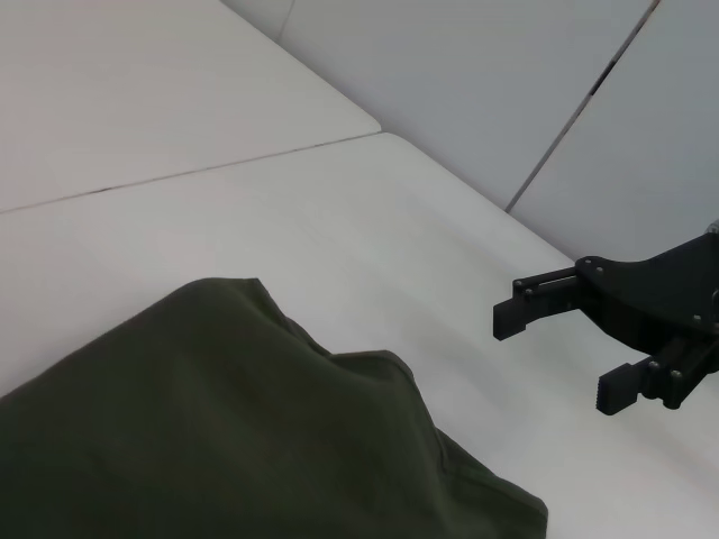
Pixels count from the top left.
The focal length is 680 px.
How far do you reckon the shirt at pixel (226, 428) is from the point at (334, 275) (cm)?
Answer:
19.2cm
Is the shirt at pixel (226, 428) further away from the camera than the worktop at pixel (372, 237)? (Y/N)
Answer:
N
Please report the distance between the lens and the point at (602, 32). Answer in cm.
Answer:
69.9cm
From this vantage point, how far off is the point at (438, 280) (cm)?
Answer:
59.9cm
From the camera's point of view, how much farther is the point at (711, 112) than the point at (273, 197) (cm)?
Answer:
10.1cm
